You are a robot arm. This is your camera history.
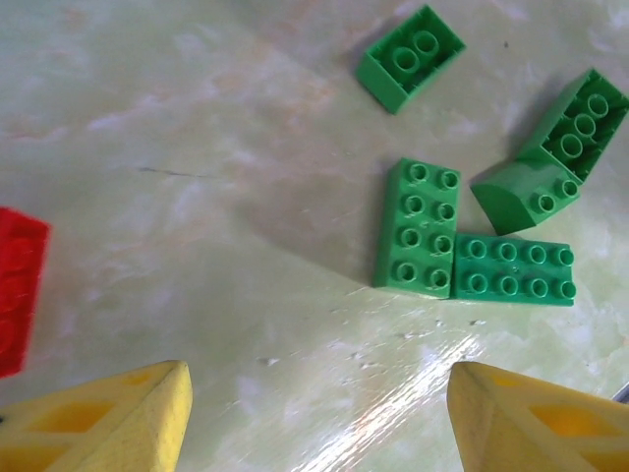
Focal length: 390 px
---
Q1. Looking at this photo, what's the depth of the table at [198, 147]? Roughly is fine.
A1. It's 190 millimetres away.

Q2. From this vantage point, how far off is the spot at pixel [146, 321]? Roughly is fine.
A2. The camera is 172 millimetres from the spot at pixel [146, 321].

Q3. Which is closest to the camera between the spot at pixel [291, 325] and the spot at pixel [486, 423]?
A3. It looks like the spot at pixel [486, 423] is nearer.

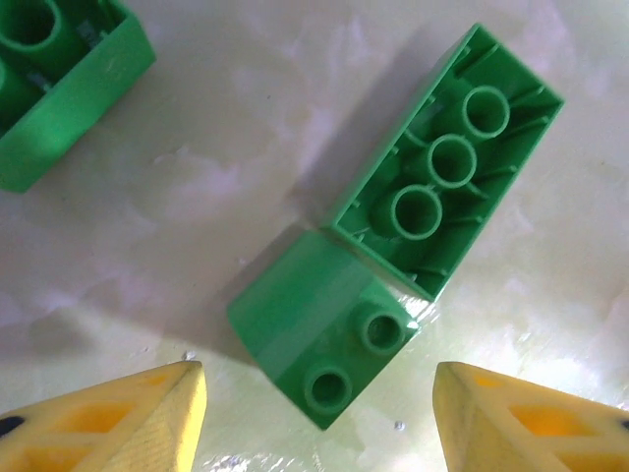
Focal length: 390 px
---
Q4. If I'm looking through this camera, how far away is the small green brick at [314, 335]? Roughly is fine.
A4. The small green brick at [314, 335] sits about 83 millimetres away.

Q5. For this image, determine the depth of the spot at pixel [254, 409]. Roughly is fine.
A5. Looks like 107 millimetres.

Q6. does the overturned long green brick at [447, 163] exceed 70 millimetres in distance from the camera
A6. Yes

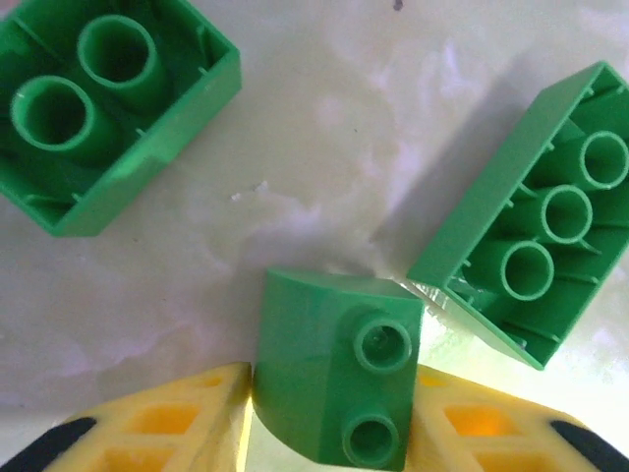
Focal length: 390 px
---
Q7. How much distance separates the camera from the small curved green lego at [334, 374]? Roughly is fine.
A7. About 69 millimetres from the camera.

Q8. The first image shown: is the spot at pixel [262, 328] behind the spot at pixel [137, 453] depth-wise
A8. Yes

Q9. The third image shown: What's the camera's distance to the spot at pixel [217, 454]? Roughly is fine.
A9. 66 millimetres or so.

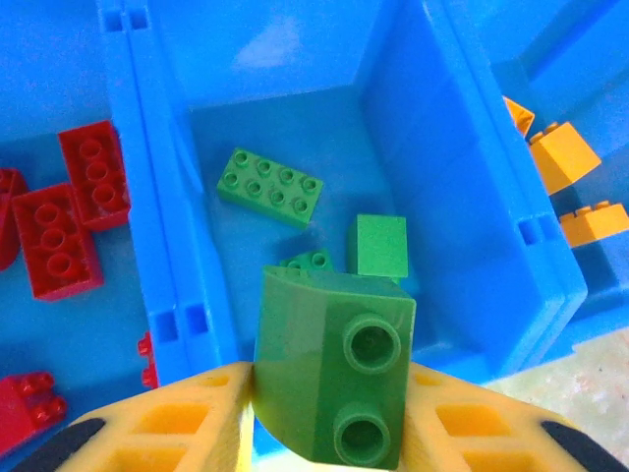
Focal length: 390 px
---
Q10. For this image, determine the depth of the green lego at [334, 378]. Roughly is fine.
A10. About 70 millimetres.

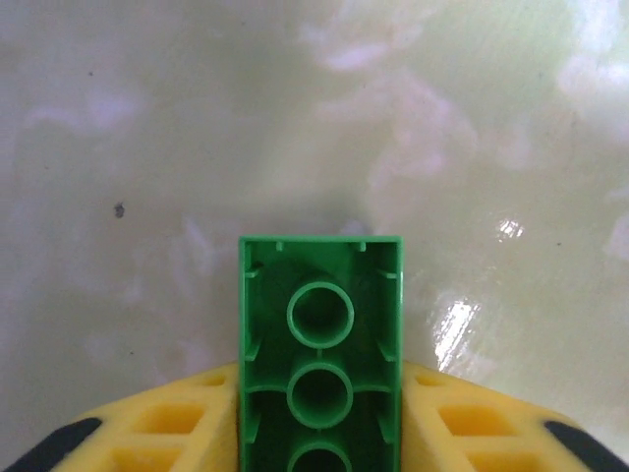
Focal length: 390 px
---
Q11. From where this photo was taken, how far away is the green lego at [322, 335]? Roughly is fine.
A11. About 78 millimetres.

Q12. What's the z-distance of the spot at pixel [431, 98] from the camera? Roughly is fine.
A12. Looks like 97 millimetres.

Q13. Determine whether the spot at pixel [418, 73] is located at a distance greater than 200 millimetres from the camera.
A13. No

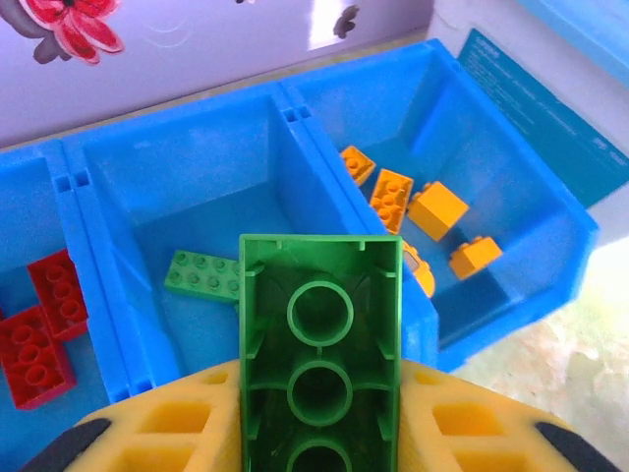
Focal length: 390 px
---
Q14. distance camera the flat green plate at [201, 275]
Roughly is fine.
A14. Estimated at 307 millimetres.

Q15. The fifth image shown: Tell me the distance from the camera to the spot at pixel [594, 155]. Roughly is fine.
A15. Looks like 98 millimetres.

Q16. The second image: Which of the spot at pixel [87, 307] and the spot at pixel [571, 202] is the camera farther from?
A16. The farther one is the spot at pixel [571, 202].

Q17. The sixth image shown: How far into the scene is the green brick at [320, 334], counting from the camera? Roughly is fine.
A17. Approximately 80 millimetres.

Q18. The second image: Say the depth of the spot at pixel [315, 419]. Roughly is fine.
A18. About 81 millimetres.

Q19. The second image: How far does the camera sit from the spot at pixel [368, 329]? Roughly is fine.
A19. 84 millimetres, roughly.

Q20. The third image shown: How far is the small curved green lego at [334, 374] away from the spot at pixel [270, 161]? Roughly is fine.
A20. Looks like 53 millimetres.

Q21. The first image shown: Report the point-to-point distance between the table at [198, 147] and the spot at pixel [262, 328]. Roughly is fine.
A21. Looks like 93 millimetres.

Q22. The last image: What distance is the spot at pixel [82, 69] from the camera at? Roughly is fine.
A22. 355 millimetres, roughly.

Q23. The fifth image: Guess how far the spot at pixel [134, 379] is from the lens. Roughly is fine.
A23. Somewhere near 97 millimetres.

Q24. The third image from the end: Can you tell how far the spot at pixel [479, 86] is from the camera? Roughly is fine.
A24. About 184 millimetres from the camera.

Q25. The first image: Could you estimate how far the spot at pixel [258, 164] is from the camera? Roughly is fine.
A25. The spot at pixel [258, 164] sits about 194 millimetres away.

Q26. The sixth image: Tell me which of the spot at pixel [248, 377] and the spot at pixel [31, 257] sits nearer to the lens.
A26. The spot at pixel [248, 377] is the nearer one.

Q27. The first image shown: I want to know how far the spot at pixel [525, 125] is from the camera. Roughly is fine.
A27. That's 226 millimetres.

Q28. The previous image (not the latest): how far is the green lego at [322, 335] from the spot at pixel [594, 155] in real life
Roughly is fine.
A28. It comes to 84 millimetres.

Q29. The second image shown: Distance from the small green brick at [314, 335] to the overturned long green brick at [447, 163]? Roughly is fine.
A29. Around 57 millimetres.

